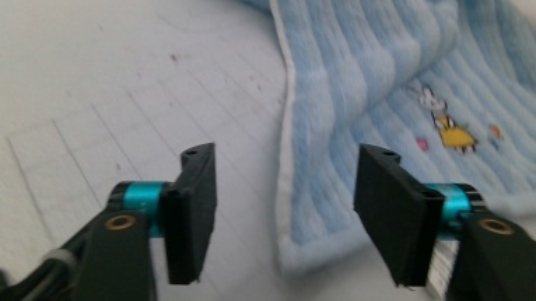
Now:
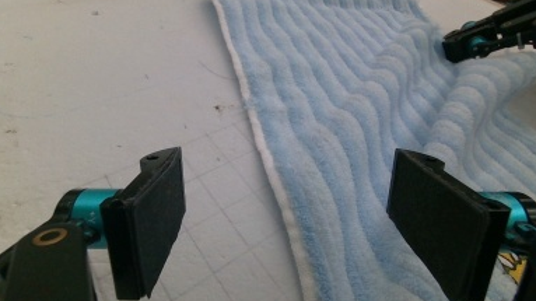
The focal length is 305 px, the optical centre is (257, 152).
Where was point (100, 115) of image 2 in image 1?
[48, 64]
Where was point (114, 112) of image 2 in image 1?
[63, 62]
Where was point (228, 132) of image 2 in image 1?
[183, 79]
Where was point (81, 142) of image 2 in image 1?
[28, 89]
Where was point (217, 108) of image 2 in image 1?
[174, 58]
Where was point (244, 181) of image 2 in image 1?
[196, 124]
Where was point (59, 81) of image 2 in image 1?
[5, 32]
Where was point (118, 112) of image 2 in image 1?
[68, 62]
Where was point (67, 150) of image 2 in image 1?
[12, 97]
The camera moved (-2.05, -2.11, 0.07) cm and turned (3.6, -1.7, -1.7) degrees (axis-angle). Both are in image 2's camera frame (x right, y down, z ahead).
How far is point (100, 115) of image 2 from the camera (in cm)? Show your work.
In image 1: (48, 64)
Lens distortion: small
Corrected for the turn = (48, 64) rotated by (-3.6, 1.7, 1.7) degrees = (67, 80)
Shift in y = 80 - 115 = -35 px
Pixels from centre = 80 - 152 = -72 px
Depth = (focal length × move down - pixels from centre × move ahead) / shift = (305 × (-2.11) - (-72) × 0.07) / (-35) = (-643.55 - (-5.04)) / (-35) = -638.51 / (-35) = 18.2 cm
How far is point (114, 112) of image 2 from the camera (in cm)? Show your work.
In image 1: (63, 62)
Lens distortion: small
Corrected for the turn = (63, 62) rotated by (-3.6, 1.7, 1.7) degrees = (81, 79)
Shift in x = 81 - 114 = -33 px
Pixels from centre = 81 - 257 = -176 px
Depth = (focal length × move right - pixels from centre × move ahead) / shift = (305 × (-2.05) - (-176) × 0.07) / (-33) = (-625.25 - (-12.32)) / (-33) = -612.93 / (-33) = 18.6 cm
